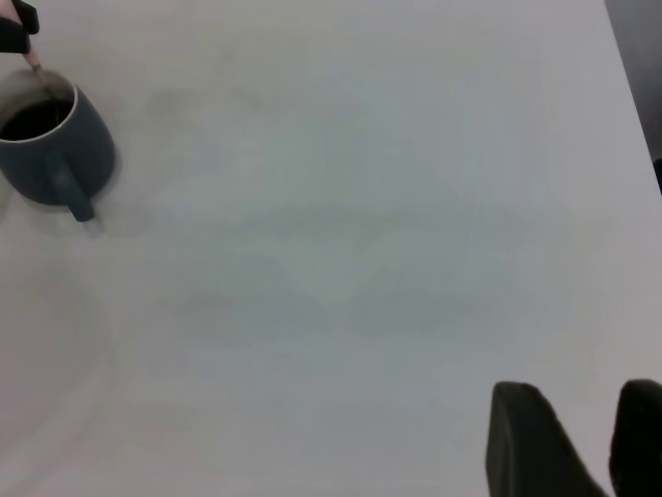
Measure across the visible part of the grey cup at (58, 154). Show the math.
Real span ≈ 10.8 cm
Edge pixels: (58, 74), (58, 205)
Apparent span = 205 − 74 = 131 px
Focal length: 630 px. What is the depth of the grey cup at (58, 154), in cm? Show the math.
Depth = focal length × real span ÷ apparent span = 630 × 10.8 ÷ 131 = 51.9 cm
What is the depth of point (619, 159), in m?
0.582
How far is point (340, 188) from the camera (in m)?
0.563
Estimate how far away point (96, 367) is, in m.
0.480
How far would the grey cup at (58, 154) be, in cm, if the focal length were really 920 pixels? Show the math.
Depth = focal length × real span ÷ apparent span = 920 × 10.8 ÷ 131 = 75.8 cm
